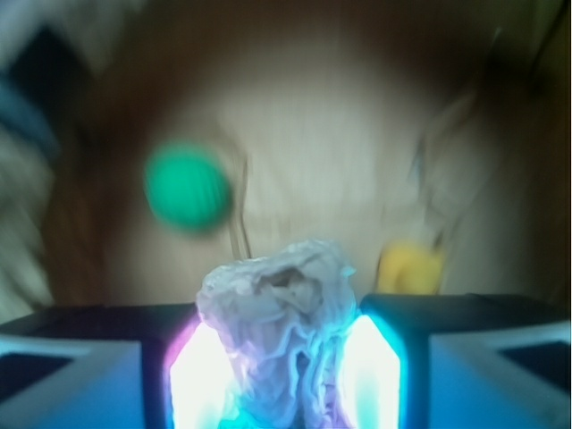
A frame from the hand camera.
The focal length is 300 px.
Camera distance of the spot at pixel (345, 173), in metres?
Roughly 0.161 m from the viewpoint.
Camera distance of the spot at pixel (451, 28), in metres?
Roughly 0.140 m from the viewpoint.
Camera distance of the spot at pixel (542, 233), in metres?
Roughly 0.146 m from the viewpoint.
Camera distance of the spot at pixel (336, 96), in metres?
Roughly 0.160 m from the viewpoint.
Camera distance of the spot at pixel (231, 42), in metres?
Roughly 0.153 m from the viewpoint.
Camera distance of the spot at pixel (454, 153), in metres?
Roughly 0.153 m from the viewpoint.
